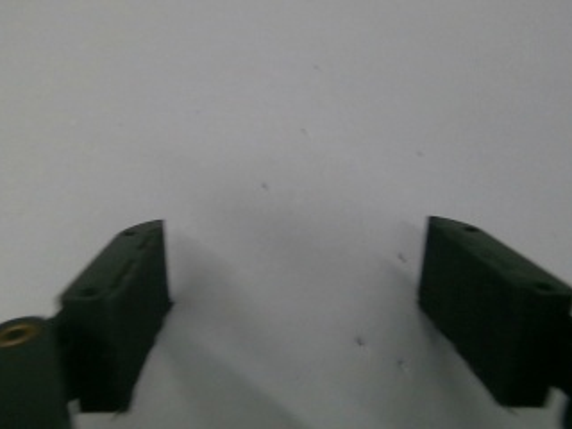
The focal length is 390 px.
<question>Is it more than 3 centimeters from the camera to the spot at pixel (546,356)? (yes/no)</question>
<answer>yes</answer>
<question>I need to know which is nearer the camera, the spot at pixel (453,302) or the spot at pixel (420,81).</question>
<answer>I'd say the spot at pixel (453,302).</answer>
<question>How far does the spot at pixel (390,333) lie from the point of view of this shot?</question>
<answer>It's 9.9 centimeters away.</answer>
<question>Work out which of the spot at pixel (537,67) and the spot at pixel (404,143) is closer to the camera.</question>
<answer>It's the spot at pixel (404,143).</answer>
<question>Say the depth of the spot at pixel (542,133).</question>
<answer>Somewhere near 14.3 centimeters.</answer>
